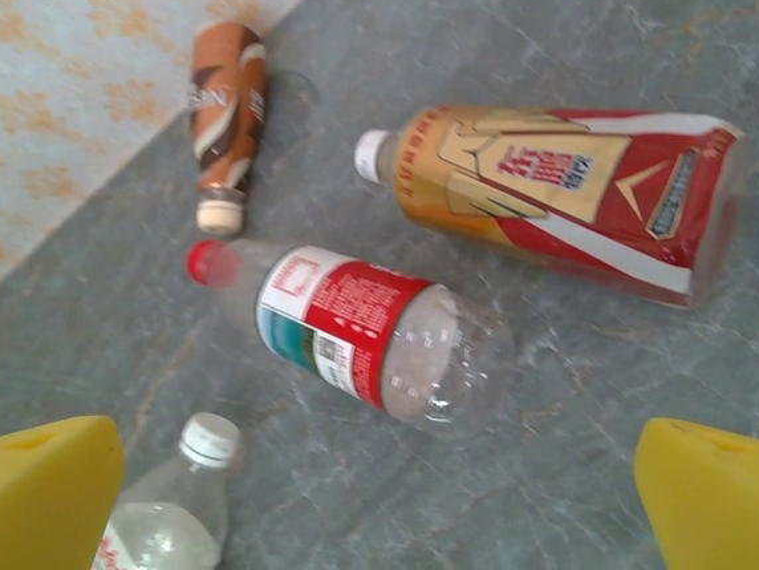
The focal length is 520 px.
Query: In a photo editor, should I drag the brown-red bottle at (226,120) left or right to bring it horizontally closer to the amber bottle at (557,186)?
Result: right
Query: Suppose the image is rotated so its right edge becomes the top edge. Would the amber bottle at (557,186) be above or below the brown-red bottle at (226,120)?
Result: above
